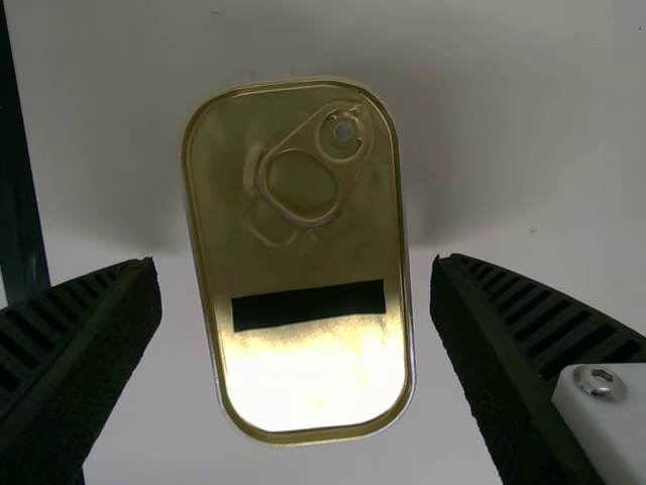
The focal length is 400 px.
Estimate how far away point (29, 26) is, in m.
0.136
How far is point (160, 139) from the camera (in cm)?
14.5
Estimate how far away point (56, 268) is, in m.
0.155
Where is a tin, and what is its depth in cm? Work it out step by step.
Position in the image: (303, 232)
Endpoints: (283, 82), (316, 441)
Span in the image = √((316 − 283)² + (441 − 82)²) = 361 px
Real span ≈ 10.1 cm
Depth = focal length × real span / span in the image = 400 × 10.1 / 361 = 11.2 cm
